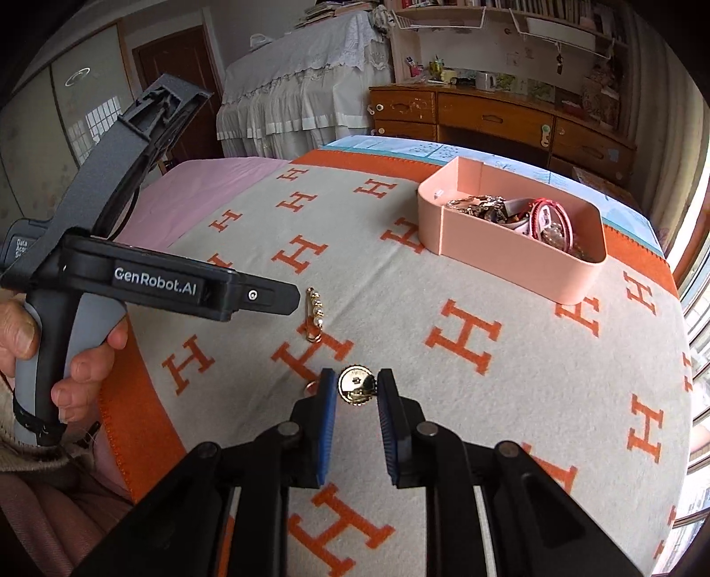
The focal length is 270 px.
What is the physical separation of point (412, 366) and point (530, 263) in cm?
11.9

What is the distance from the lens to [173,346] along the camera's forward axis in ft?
0.677

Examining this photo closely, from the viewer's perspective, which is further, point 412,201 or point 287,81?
point 287,81

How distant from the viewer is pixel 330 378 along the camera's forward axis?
0.361 ft

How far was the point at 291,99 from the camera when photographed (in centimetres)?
117.3

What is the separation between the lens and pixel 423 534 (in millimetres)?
99

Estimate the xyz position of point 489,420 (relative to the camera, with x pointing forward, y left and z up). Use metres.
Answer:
(0.133, -0.077, -0.067)

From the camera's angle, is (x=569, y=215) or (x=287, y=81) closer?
(x=569, y=215)

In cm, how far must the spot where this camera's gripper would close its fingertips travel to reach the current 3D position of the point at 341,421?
3.8

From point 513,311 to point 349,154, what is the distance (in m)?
0.401

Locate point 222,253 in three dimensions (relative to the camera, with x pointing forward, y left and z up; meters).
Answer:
(0.289, 0.158, 0.061)

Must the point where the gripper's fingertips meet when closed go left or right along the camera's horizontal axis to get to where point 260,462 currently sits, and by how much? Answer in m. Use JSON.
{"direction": "left", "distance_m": 0.027}

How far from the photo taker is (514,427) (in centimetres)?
12.7

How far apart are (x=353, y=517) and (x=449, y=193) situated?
0.309 m

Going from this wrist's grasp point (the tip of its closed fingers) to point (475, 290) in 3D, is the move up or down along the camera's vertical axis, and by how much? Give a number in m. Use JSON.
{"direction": "up", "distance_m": 0.049}

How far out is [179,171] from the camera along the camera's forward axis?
4.128 ft

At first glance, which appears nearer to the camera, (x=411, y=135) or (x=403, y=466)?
(x=403, y=466)

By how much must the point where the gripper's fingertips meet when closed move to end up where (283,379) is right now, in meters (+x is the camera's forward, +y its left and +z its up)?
(0.044, 0.050, -0.013)

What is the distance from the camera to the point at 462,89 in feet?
2.603

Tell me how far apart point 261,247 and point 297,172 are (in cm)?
21.5

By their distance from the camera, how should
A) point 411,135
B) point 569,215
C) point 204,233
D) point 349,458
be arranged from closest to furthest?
point 349,458 → point 569,215 → point 204,233 → point 411,135

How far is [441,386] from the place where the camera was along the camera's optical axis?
15.4 centimetres

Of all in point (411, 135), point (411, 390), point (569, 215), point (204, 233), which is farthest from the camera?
point (411, 135)

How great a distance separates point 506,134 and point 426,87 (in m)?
0.387

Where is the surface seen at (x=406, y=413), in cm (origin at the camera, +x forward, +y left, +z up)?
(8.8, -1.8, -3.7)

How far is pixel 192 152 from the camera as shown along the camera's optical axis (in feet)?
7.772

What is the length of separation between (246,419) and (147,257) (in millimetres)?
121
